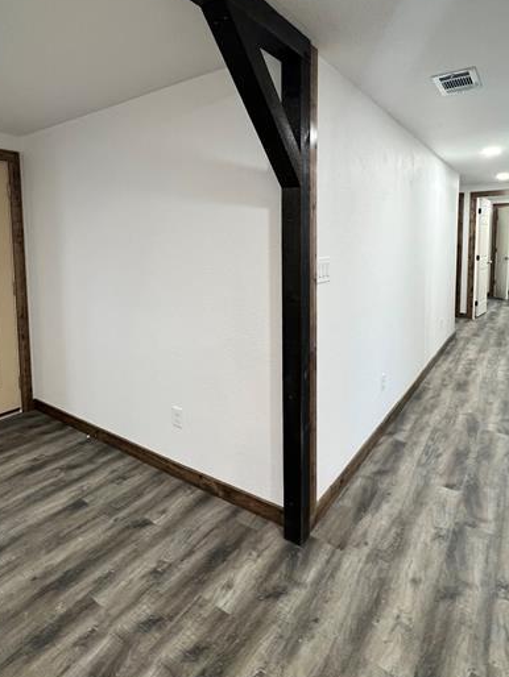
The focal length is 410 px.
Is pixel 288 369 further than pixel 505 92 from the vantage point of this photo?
No

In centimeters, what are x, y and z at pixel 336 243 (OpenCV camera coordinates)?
(45, -55, 231)

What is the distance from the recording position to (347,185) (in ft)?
7.78

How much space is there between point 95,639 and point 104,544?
0.51m

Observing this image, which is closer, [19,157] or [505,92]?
[505,92]

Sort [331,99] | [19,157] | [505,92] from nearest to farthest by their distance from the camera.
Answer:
1. [331,99]
2. [505,92]
3. [19,157]

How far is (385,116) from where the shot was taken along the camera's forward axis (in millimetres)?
2905

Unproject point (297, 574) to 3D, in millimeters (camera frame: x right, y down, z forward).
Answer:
(177, 1045, 2111)

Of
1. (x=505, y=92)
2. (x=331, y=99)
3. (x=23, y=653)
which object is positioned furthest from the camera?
(x=505, y=92)

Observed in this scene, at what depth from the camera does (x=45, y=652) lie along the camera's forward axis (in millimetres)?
1670

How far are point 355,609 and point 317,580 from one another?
0.19 m

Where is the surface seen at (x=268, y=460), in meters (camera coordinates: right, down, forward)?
(0.06, 0.62, 2.37)

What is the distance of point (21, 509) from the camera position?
2427 millimetres

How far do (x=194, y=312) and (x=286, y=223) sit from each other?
84cm

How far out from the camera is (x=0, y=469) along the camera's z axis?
2801 millimetres

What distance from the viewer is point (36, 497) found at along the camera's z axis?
2533mm

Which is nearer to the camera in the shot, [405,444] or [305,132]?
[305,132]

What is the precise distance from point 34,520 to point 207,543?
964mm

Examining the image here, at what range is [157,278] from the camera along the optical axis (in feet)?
8.45

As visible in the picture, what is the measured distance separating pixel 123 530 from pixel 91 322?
1441mm

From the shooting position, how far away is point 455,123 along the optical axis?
3279mm

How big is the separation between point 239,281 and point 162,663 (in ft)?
5.26

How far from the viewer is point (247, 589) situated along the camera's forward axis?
6.59ft
